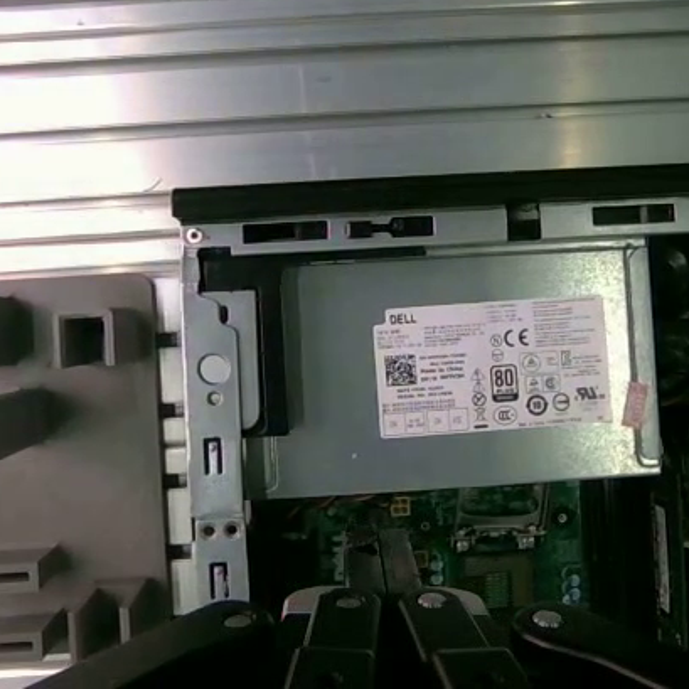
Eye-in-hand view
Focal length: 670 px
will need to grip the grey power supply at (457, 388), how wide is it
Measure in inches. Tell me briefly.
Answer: Width-wise, the grey power supply at (457, 388) comes in at 3.1 in.
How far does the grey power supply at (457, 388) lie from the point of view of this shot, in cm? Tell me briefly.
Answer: Measured from the camera, the grey power supply at (457, 388) is 22.0 cm away.
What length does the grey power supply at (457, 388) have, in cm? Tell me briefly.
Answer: At its longest, the grey power supply at (457, 388) measures roughly 12.0 cm.
